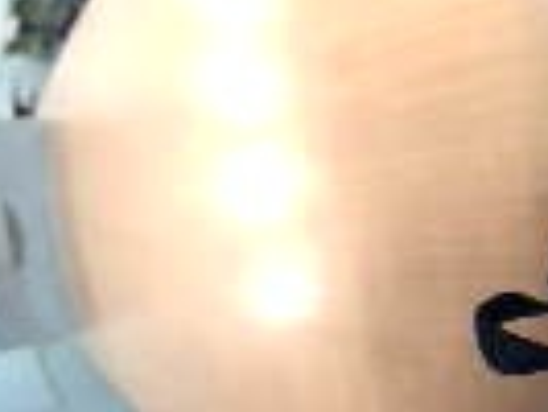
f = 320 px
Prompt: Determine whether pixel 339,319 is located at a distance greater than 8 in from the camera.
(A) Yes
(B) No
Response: B

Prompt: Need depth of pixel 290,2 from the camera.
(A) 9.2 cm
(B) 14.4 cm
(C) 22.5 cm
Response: A

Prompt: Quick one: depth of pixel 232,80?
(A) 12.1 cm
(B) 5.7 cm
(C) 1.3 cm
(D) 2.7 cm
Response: A

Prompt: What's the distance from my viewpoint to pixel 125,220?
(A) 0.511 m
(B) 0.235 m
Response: B

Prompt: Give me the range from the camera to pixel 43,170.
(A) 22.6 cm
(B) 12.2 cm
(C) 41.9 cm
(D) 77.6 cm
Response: C

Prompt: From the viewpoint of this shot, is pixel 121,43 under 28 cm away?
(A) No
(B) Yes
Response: B

